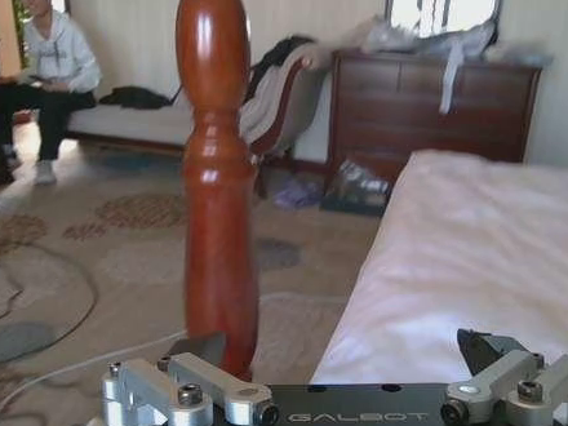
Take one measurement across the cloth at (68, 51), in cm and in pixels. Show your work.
Actual span ≈ 40.2 cm
Edge pixels: (28, 47), (93, 54)
Span in the image = √((93 - 28)² + (54 - 47)²) = 65 px
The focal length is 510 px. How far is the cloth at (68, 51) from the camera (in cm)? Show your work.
Distance from the camera = focal length · actual span / span in the image = 510 · 40.2 / 65 = 315.4 cm
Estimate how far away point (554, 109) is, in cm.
327.5
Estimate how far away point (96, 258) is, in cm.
222.4
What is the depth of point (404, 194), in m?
1.26
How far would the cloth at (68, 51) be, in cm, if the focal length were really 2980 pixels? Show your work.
Distance from the camera = focal length · actual span / span in the image = 2980 · 40.2 / 65 = 1843.0 cm
